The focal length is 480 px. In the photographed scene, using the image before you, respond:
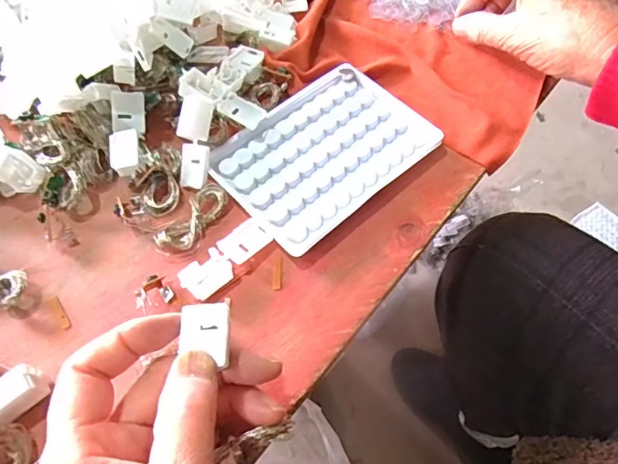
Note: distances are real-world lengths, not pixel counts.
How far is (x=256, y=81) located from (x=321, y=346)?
200mm

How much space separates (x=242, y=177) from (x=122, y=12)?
13.9 cm

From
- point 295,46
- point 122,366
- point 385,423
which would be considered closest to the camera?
point 122,366

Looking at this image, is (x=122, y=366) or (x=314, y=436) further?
(x=314, y=436)

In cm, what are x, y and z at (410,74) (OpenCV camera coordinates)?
(7.6, -11.6, 34.8)

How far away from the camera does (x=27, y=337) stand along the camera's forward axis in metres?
0.27

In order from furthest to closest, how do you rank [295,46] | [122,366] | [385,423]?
[385,423] > [295,46] > [122,366]

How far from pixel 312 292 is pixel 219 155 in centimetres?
11.0

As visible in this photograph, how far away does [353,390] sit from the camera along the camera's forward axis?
745mm

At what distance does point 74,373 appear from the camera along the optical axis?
19.1 centimetres

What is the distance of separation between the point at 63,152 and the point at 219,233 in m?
0.11

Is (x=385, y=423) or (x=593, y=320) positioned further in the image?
(x=385, y=423)

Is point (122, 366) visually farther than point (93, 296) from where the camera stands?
No

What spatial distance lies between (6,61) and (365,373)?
624 millimetres

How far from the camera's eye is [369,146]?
307 mm

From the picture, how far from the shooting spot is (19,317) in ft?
0.90

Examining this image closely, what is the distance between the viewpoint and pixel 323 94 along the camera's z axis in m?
0.33

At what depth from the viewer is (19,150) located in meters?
0.30

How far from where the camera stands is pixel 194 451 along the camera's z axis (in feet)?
0.53

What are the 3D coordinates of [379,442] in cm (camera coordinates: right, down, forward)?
(10.7, 31.7, 71.2)

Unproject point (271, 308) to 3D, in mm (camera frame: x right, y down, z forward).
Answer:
(-20, 42, 265)

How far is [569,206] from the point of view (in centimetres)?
87.7

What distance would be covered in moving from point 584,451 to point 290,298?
0.701ft
